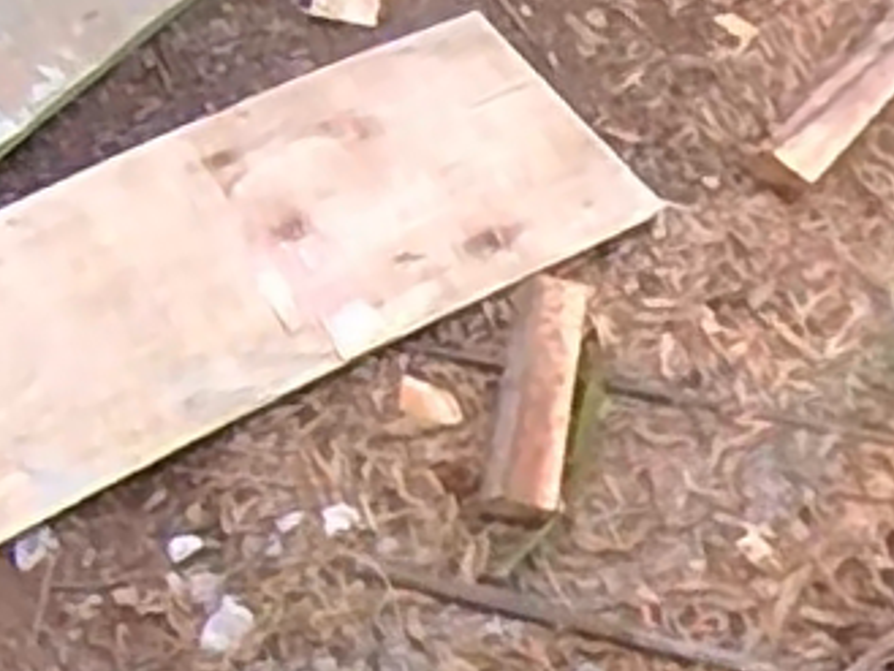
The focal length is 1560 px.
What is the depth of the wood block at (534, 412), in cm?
128.8
